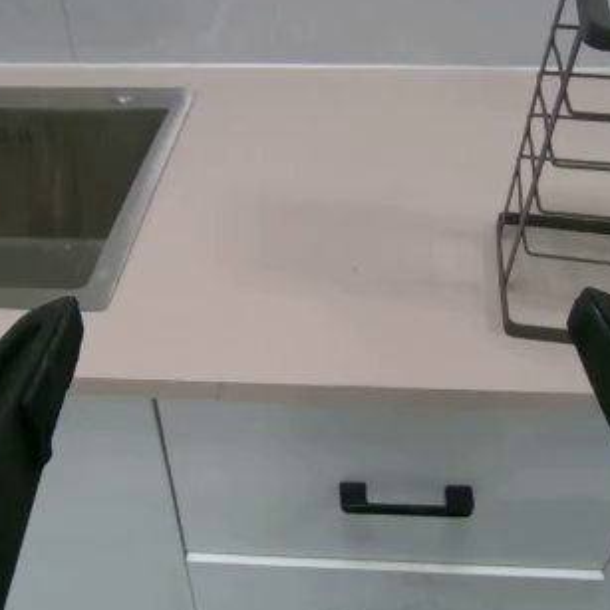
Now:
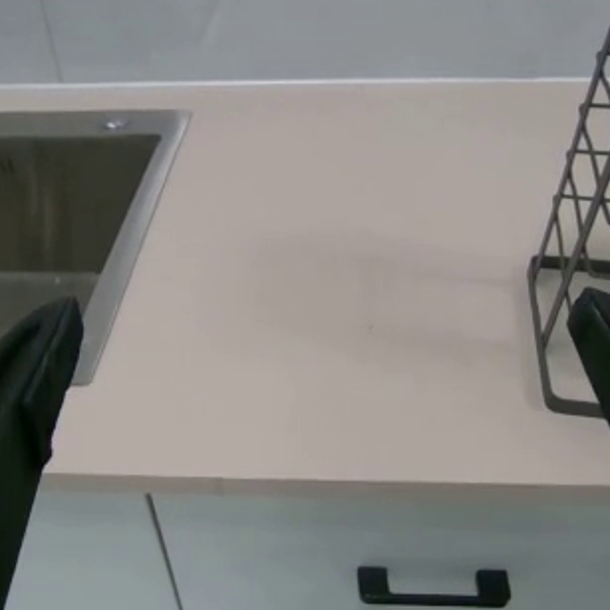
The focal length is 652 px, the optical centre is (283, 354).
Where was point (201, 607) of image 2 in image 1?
[198, 526]
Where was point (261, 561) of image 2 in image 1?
[254, 472]
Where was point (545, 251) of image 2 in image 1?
[509, 207]
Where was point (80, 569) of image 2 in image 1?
[92, 481]
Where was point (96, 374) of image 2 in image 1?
[111, 303]
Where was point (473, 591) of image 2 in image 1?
[442, 502]
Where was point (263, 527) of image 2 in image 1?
[256, 436]
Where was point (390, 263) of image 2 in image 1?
[373, 217]
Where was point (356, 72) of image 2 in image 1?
[348, 59]
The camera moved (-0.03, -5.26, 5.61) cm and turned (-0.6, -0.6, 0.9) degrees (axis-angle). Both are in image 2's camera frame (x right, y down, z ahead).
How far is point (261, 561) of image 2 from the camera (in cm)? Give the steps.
Same point in image 1: (254, 472)
Lens distortion: small
Without the rotation = (254, 472) rotated by (0.6, 0.6, -0.9) degrees = (263, 465)
Parallax in y = 465 − 561 = -96 px
Pixels from centre = 465 − 354 = 111 px
Depth = (focal length × move down − pixels from centre × move ahead) ÷ parallax = (652 × (-5.26) − 111 × 5.61) ÷ (-96) = (-3429.52 − 622.71) ÷ (-96) = -4052.23 ÷ (-96) = 42.2 cm
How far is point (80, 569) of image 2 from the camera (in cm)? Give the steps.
Same point in image 1: (92, 481)
Lens distortion: small
Without the rotation = (92, 481) rotated by (0.6, 0.6, -0.9) degrees = (102, 476)
Parallax in y = 476 − 569 = -93 px
Pixels from centre = 476 − 354 = 122 px
Depth = (focal length × move down − pixels from centre × move ahead) ÷ parallax = (652 × (-5.26) − 122 × 5.61) ÷ (-93) = (-3429.52 − 684.42) ÷ (-93) = -4113.94 ÷ (-93) = 44.2 cm
